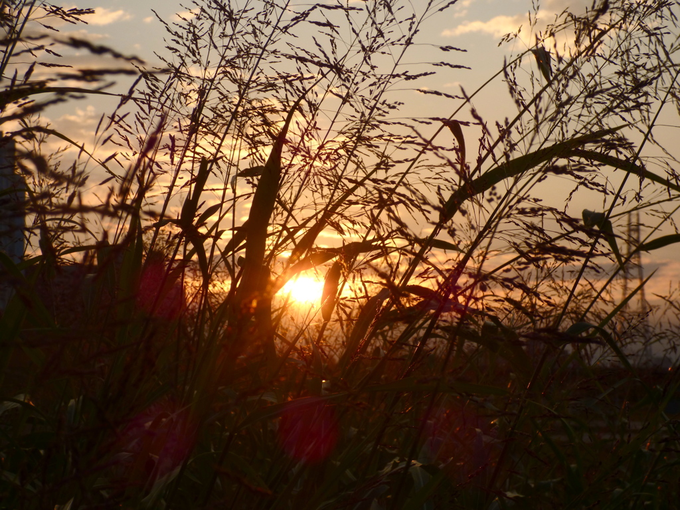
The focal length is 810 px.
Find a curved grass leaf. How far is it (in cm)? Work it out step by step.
Position in the image: (519, 169)
Edge pixels: (441, 212), (621, 126)
Span in the image = √((621 − 441)² + (212 − 126)²) = 199 px
True span ≈ 24.0 cm
Depth = focal length × true span ÷ span in the image = 810 × 24.0 ÷ 199 = 97.7 cm
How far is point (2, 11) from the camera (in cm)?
105.1
